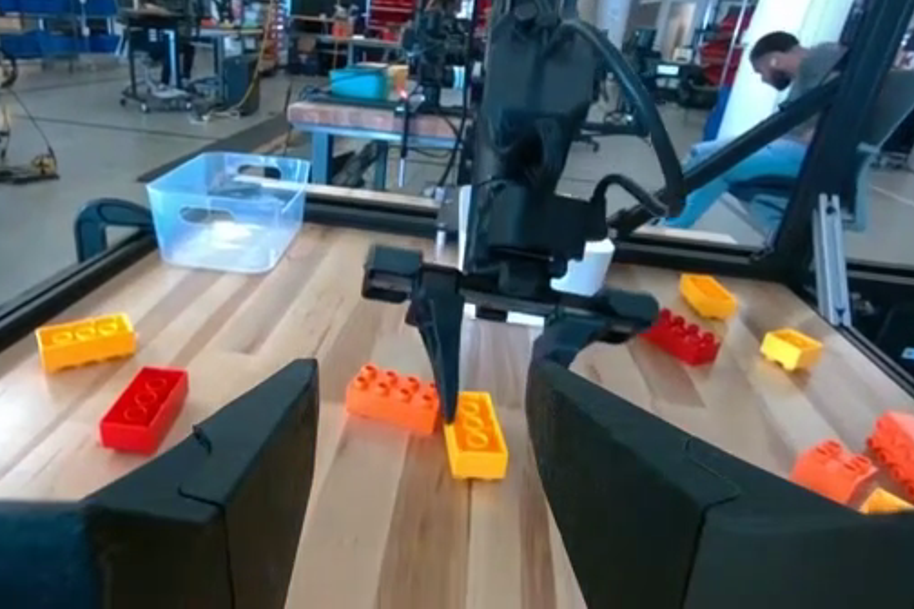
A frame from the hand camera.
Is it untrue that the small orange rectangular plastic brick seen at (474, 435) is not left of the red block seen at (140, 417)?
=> no
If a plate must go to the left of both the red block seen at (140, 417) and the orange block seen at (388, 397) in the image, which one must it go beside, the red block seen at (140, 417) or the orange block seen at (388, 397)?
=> the red block
